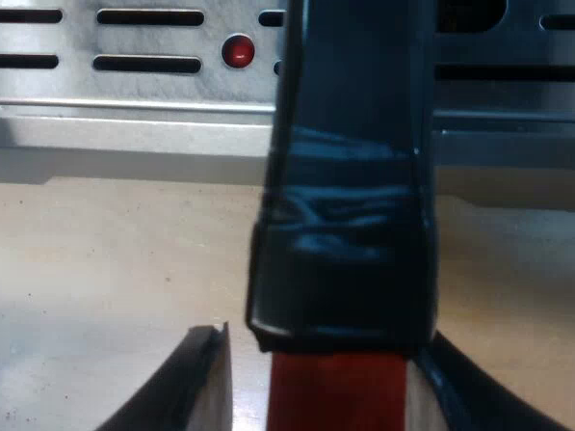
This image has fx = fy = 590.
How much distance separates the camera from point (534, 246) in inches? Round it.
9 inches
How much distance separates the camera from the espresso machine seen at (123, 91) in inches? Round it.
8 inches
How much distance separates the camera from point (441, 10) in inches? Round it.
8 inches
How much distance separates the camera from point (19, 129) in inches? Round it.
8 inches
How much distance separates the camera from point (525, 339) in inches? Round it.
9 inches
